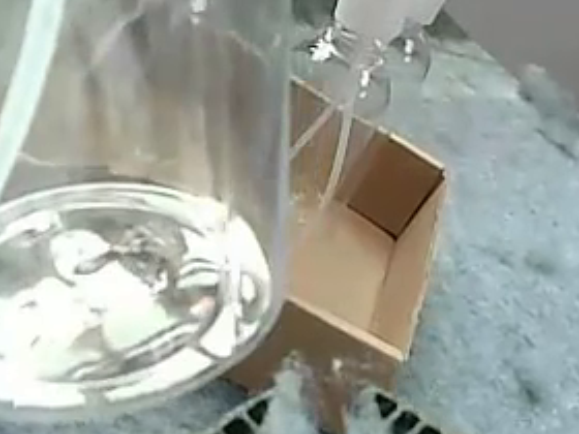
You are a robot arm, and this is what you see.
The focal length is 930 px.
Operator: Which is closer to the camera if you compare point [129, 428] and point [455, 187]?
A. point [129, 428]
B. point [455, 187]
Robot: A. point [129, 428]
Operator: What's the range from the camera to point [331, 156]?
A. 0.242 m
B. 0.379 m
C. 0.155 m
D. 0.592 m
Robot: B. 0.379 m
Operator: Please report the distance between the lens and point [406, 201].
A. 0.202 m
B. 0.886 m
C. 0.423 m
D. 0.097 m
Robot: C. 0.423 m
